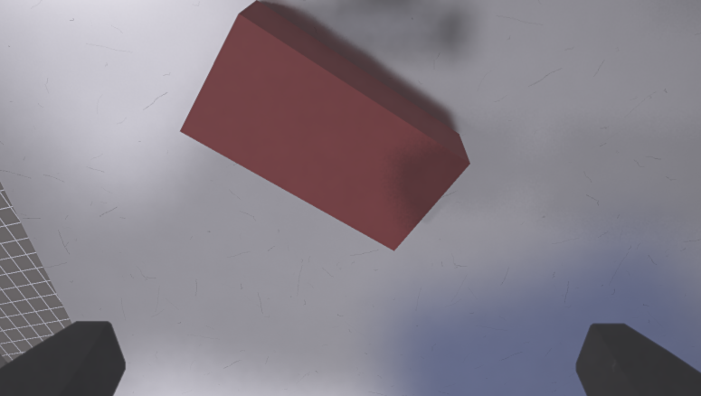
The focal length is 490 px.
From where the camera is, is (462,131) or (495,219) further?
(495,219)

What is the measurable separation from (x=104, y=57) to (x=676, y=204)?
11.12 inches

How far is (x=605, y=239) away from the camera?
0.255 m

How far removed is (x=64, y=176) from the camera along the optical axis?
0.822ft

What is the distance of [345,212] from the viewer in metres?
0.217

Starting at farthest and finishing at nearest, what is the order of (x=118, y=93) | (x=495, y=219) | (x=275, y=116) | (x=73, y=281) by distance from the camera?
(x=73, y=281) > (x=495, y=219) > (x=118, y=93) > (x=275, y=116)

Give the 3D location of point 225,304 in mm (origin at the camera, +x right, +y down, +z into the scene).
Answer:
(-74, 63, 290)

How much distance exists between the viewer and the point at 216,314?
0.295 meters

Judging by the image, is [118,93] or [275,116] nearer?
[275,116]

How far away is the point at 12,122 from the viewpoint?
0.236 m

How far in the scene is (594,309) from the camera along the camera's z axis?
0.280 meters

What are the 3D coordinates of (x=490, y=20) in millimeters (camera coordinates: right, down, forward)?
(59, -74, 203)

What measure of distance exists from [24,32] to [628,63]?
262 mm

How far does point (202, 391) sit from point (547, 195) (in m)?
0.256

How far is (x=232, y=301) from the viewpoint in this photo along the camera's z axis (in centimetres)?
28.9

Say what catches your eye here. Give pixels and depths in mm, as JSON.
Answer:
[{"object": "block", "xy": [323, 128], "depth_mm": 197}]

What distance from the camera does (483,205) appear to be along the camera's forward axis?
24.8 centimetres

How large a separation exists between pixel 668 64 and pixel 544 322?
6.10 inches
